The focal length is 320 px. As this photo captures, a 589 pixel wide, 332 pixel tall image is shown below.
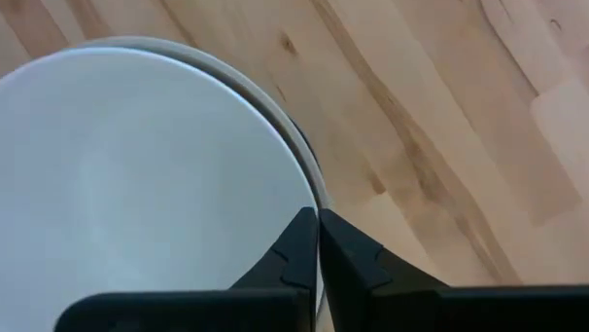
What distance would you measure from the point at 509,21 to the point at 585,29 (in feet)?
0.187

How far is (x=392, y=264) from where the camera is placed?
0.068m

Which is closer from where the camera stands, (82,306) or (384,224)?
(82,306)

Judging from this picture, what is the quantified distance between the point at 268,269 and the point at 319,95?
235mm

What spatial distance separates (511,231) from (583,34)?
16.9 centimetres

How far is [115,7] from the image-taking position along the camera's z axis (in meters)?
0.295

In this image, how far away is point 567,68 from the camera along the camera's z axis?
257 millimetres

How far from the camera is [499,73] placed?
0.263 m

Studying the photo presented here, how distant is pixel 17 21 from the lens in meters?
0.308

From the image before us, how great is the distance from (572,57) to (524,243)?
159mm

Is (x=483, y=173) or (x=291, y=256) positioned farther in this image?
(x=483, y=173)

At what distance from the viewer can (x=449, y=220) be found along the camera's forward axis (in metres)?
0.281

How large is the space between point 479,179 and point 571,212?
8.0 centimetres

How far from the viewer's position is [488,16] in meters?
0.259

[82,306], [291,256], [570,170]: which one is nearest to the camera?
[82,306]

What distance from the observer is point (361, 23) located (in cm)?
27.2

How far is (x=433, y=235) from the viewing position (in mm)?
284

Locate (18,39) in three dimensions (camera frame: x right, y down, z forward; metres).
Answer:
(-0.272, -0.125, 0.310)

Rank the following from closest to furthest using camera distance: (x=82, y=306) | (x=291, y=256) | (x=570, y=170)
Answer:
(x=82, y=306) < (x=291, y=256) < (x=570, y=170)

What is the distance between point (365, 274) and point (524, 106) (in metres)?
0.277

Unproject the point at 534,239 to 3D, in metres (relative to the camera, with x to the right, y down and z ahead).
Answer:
(0.209, 0.064, 0.274)

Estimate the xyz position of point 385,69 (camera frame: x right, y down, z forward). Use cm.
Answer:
(7.8, -8.3, 27.4)

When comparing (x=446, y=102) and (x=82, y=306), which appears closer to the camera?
(x=82, y=306)
